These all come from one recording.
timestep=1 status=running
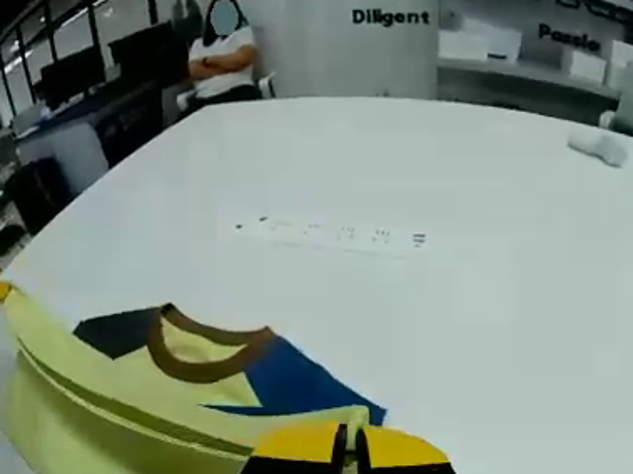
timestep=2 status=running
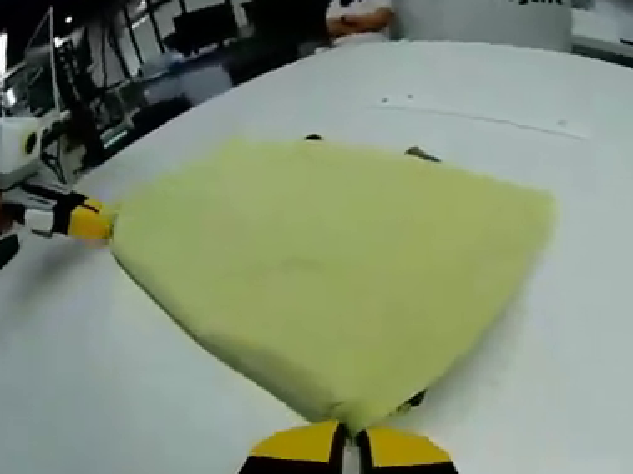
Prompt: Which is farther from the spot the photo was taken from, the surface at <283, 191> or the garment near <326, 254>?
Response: surface at <283, 191>

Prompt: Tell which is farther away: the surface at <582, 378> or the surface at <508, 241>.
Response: surface at <508, 241>

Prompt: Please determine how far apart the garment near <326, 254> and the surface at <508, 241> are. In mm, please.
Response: 101

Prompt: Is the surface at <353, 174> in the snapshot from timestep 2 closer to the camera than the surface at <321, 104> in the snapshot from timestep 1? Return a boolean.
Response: true

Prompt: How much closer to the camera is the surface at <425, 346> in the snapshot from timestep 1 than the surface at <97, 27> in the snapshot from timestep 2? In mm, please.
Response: 4203

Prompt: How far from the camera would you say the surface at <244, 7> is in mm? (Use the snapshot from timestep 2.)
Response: 3320

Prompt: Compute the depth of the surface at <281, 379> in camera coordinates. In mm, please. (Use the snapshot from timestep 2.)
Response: 146

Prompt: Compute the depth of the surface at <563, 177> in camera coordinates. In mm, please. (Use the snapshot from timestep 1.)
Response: 477

